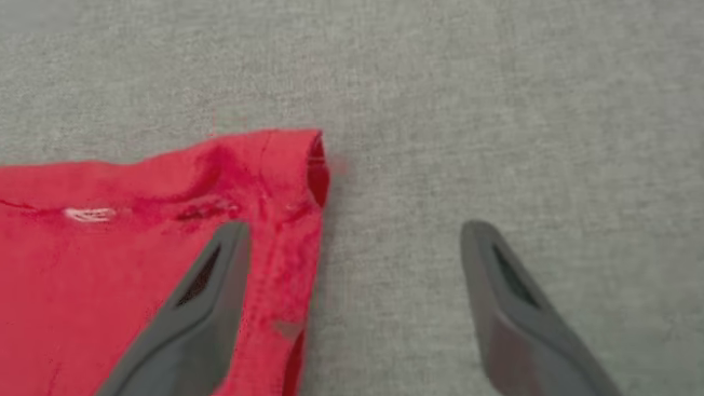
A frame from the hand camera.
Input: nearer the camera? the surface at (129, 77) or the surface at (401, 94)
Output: surface at (401, 94)
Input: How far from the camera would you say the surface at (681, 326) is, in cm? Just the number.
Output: 11.7
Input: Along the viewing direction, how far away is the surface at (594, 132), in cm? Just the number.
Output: 14.3
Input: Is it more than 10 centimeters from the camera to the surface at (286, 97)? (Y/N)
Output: Y
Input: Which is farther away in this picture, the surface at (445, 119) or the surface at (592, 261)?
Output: surface at (445, 119)
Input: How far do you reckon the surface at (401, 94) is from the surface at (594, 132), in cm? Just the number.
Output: 5.6
